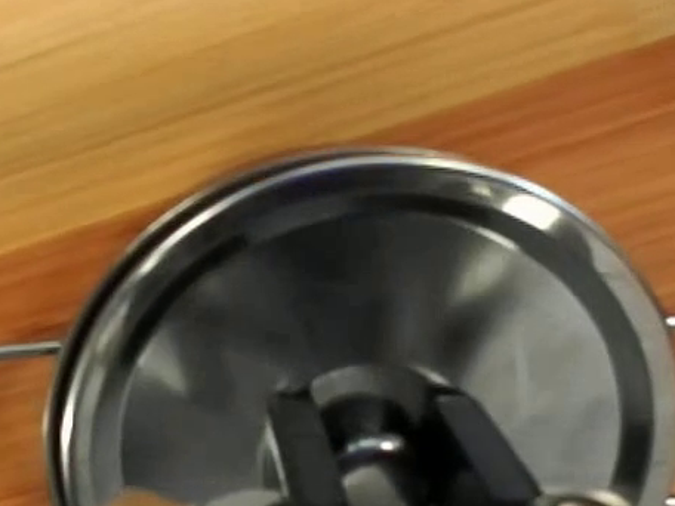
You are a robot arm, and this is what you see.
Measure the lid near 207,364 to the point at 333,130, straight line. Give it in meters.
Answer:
approximately 0.046 m
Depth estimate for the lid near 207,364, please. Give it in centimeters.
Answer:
approximately 17.8 cm
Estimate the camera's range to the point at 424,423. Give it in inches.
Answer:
approximately 6.7 in
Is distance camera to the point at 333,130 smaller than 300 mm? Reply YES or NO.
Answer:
YES
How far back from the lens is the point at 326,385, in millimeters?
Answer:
approximately 177 mm
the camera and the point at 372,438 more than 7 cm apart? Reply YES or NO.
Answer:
YES
